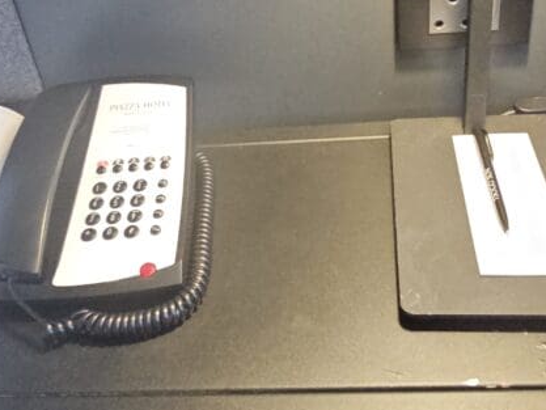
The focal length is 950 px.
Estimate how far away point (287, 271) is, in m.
0.818
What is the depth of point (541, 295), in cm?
73.7
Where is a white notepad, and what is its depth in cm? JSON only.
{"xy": [521, 208], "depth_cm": 80.6}
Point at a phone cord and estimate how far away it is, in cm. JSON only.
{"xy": [160, 309], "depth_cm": 76.6}
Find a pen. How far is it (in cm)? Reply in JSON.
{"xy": [491, 174], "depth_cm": 83.4}
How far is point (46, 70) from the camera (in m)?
0.994
